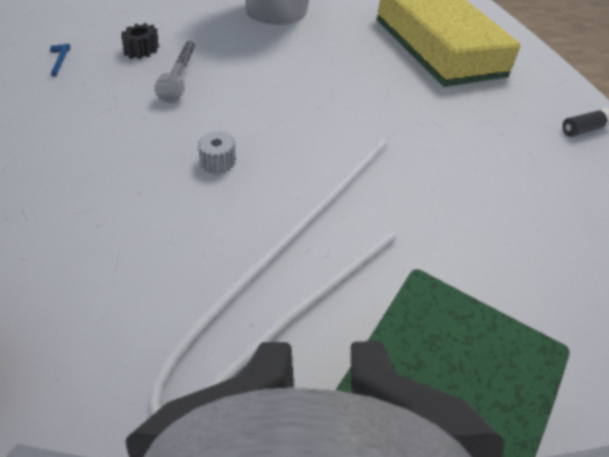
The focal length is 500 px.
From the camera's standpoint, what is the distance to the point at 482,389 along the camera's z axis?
0.160 meters

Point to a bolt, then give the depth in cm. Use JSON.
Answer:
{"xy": [173, 81], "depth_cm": 29.3}

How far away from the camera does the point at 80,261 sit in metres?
0.227

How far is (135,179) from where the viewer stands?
263 millimetres

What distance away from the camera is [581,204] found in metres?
0.275

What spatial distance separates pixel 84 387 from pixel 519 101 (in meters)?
0.333

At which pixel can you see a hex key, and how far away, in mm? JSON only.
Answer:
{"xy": [61, 56], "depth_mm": 328}

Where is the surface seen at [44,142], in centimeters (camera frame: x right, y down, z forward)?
(-16.1, -5.0, 27.7)

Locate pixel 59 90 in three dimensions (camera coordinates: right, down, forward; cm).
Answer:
(-17.1, -9.2, 31.0)

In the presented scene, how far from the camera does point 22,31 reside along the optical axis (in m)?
0.361

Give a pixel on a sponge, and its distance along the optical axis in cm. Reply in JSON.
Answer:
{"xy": [446, 34], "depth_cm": 32.7}

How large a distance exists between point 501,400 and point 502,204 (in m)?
0.142

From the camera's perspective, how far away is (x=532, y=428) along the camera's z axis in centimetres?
15.1

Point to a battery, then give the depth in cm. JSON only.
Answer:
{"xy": [588, 122], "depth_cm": 31.0}

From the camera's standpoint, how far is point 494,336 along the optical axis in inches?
6.85

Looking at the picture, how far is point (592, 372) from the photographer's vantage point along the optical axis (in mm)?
204

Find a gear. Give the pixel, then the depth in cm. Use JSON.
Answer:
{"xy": [216, 153], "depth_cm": 25.9}
